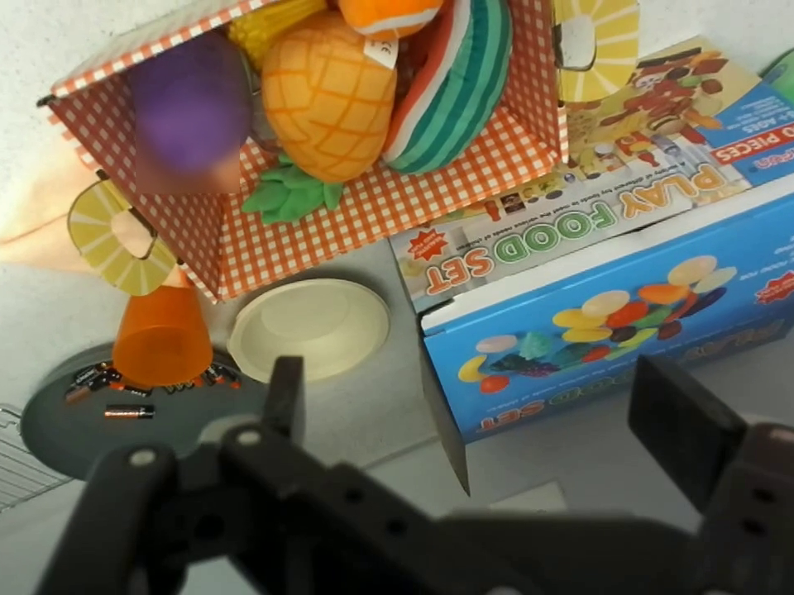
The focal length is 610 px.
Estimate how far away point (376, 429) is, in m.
0.69
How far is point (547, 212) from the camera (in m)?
0.40
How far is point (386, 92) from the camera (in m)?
0.35
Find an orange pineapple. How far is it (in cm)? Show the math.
Location: (326, 83)
Edges: (276, 42), (380, 155)
Apparent span = √((380 - 276)² + (155 - 42)²) = 154 px
True span ≈ 9.0 cm
Distance = focal length × true span / apparent span = 610 × 9.0 / 154 = 35.6 cm
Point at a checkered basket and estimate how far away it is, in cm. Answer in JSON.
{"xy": [237, 253], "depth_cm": 45.1}
